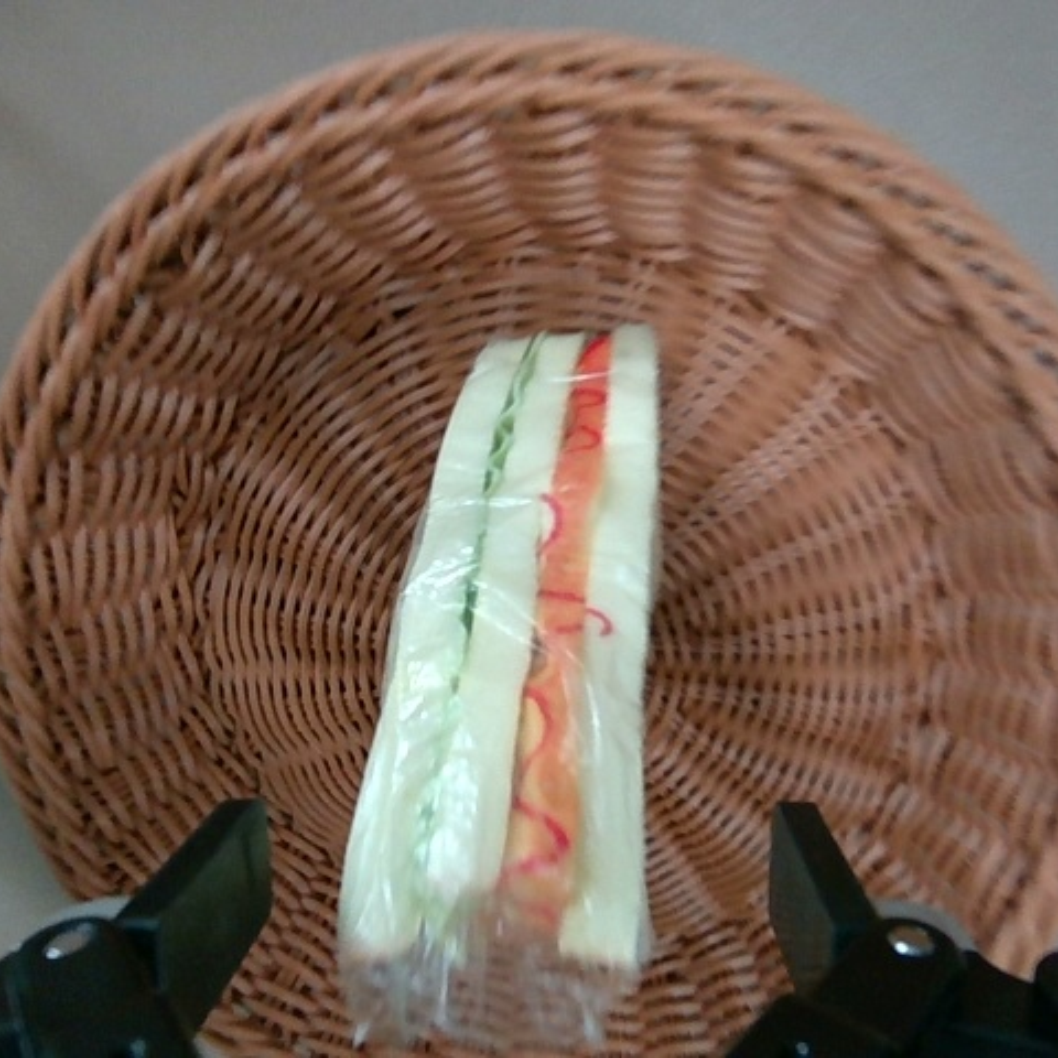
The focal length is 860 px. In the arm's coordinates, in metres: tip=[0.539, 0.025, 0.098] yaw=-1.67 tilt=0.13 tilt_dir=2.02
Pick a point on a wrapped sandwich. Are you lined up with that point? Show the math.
Wrapped sandwich: at (519, 684)
Where the gripper would land: (526, 814)
Error right in the image: about -0.001 m
Error up in the image: about 0.026 m
Image right, in the arm's axes = (cos(yaw), sin(yaw)) = (cos(-1.67), sin(-1.67)) = (-0.099, -0.995)
Image up, in the arm's axes = (-sin(yaw), cos(yaw)) = (0.995, -0.099)
Move = error right * image right + error up * image up = -0.001 * (-0.099, -0.995) + 0.026 * (0.995, -0.099) = (0.026, -0.002) m
Goal = tip + move = (0.539, 0.025) + (0.026, -0.002) = (0.565, 0.023) m
Length of the move = sqrt(0.026^2 + (-0.002)^2) = 0.026 m
Lined up (within 0.02 m)? 0.026 >= 0.02, so no
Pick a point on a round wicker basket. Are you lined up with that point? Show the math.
Round wicker basket: at (937, 574)
Where the gripper would land: (526, 814)
Error right in the image: about 0.100 m
Error up in the image: about 0.024 m
Image right, in the arm's axes = (cos(yaw), sin(yaw)) = (cos(-1.67), sin(-1.67)) = (-0.099, -0.995)
Image up, in the arm's axes = (-sin(yaw), cos(yaw)) = (0.995, -0.099)
Move = error right * image right + error up * image up = 0.100 * (-0.099, -0.995) + 0.024 * (0.995, -0.099) = (0.014, -0.102) m
Goal = tip + move = (0.539, 0.025) + (0.014, -0.102) = (0.553, -0.077) m
Length of the move = sqrt(0.014^2 + (-0.102)^2) = 0.103 m
Lined up (within 0.02 m)? 0.103 >= 0.02, so no
